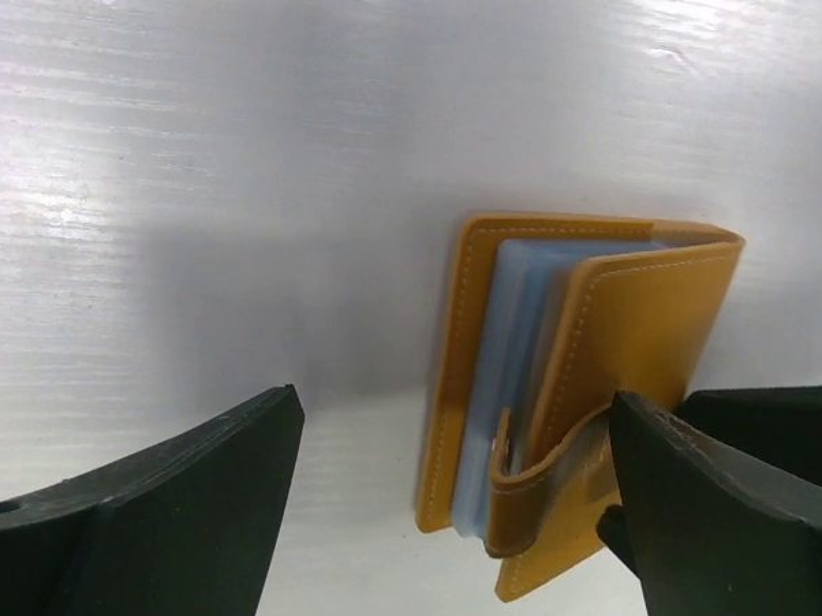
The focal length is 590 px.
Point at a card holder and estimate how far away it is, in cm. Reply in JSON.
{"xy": [642, 297], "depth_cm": 14.0}
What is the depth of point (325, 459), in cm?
17.3
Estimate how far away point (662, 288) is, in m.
0.145
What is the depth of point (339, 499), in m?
0.181
